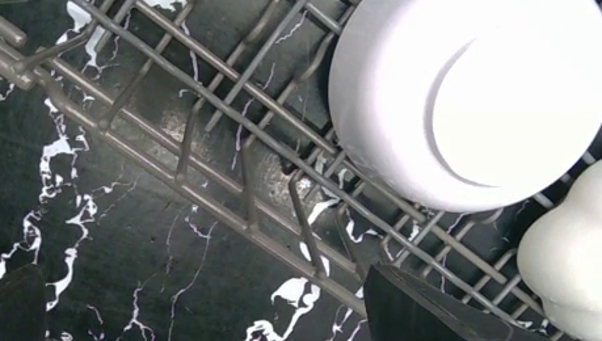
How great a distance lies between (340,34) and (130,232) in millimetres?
139

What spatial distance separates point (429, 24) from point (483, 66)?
0.02 m

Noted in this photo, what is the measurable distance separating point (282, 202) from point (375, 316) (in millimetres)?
148

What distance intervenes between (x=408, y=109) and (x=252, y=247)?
116 millimetres

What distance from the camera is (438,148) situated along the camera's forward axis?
0.22m

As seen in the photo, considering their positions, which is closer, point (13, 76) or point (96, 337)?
point (13, 76)

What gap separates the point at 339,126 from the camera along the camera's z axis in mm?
253

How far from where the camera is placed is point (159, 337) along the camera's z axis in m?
0.30

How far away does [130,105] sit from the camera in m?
0.26

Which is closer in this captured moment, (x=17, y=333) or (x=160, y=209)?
(x=17, y=333)

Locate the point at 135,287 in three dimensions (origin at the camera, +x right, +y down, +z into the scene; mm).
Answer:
(-88, 62, 291)

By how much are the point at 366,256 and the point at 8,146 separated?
18.9cm

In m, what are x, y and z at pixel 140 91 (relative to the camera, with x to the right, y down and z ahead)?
(-0.075, -0.037, 0.260)

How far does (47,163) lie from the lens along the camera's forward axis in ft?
0.87

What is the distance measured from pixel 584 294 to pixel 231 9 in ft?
0.67

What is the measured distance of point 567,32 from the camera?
219mm

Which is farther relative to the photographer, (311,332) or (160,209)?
(311,332)

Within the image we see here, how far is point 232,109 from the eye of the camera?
0.25m

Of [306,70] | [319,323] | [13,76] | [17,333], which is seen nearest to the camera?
[17,333]

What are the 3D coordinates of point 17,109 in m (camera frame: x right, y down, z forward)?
(-0.134, -0.029, 0.254)

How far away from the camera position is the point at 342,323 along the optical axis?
313mm

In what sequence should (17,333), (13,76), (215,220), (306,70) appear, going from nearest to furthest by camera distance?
(17,333), (13,76), (306,70), (215,220)

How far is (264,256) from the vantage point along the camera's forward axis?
0.967 feet
